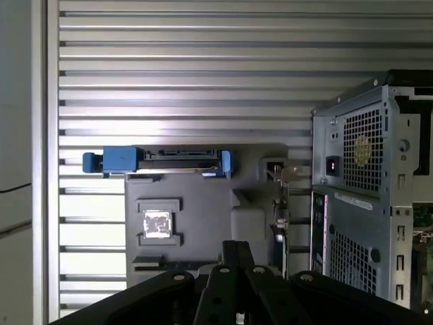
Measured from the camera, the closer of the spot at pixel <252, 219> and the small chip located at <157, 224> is the spot at pixel <252, 219>.
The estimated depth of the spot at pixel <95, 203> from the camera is 37.4 cm.
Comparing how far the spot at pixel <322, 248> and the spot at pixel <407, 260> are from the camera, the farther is the spot at pixel <322, 248>.
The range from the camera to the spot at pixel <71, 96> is 37.3 cm.
